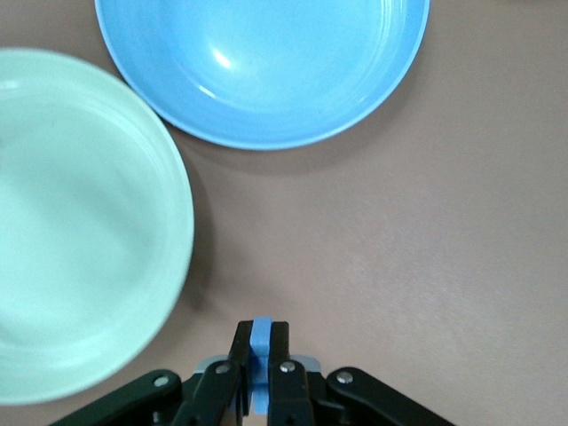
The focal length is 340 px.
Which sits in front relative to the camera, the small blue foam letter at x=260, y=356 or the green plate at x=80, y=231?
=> small blue foam letter
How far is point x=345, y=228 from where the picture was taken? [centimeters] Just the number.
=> 22.6
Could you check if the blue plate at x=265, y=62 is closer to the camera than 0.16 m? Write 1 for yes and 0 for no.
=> 0
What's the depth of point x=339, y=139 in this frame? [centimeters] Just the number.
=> 22.8
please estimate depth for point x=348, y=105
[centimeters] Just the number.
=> 21.4
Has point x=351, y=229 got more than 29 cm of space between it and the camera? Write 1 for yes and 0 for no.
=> 0
